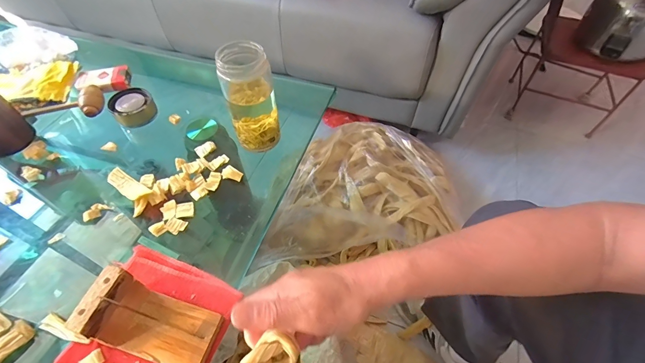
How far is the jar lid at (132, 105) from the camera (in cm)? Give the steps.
Edges: (107, 107), (157, 107)
Actual size ≈ 8.5 cm
Size in the image = 157 - 107 = 50 px
Focal length ≈ 320 px
Depth = focal length * actual size / size in the image = 320 * 8.5 / 50 = 54.4 cm
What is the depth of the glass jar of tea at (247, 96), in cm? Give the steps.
Edges: (234, 41), (267, 150)
Actual size ≈ 16.4 cm
Size in the image = sqrt((267 - 234)^2 + (150 - 41)^2) = 114 px
Depth = focal length * actual size / size in the image = 320 * 16.4 / 114 = 46.0 cm
